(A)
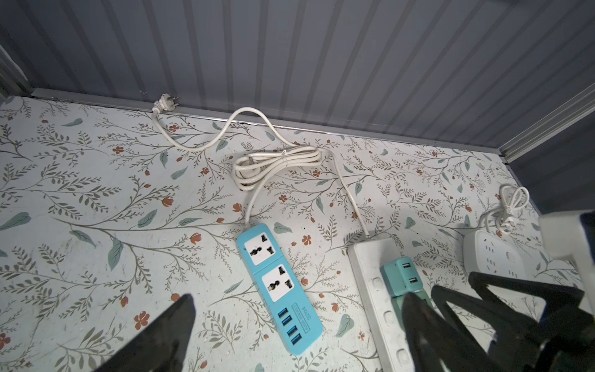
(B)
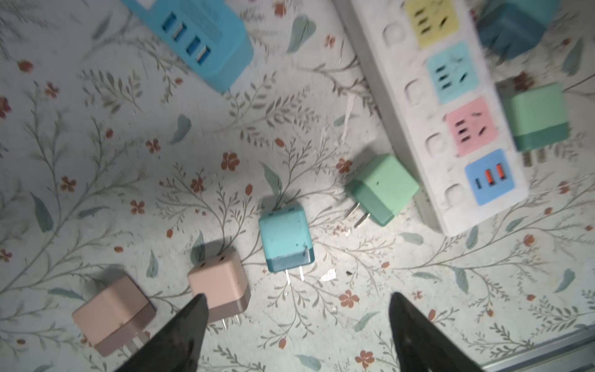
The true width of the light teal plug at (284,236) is four centimetres.
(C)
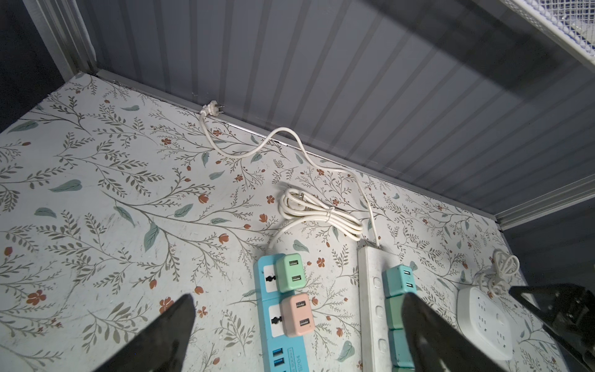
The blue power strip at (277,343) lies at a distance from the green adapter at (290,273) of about eight centimetres.
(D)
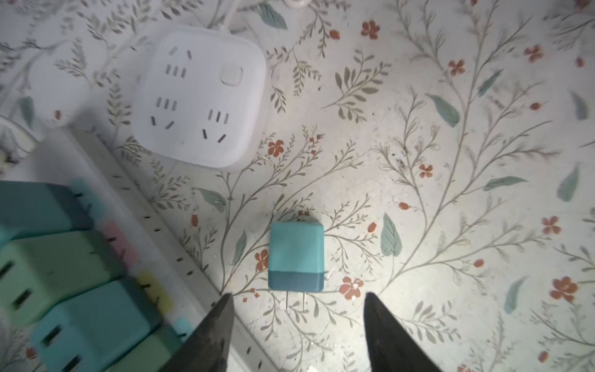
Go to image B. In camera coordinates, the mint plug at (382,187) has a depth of seventeen centimetres.
